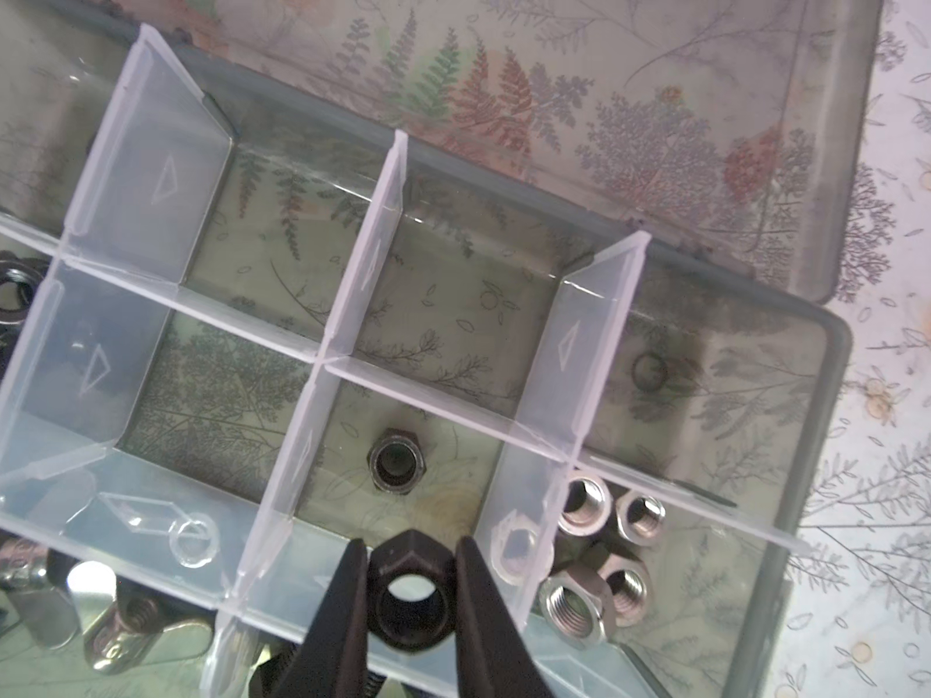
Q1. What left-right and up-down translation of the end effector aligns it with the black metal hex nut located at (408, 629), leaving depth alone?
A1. 0.000 metres left and 0.004 metres down

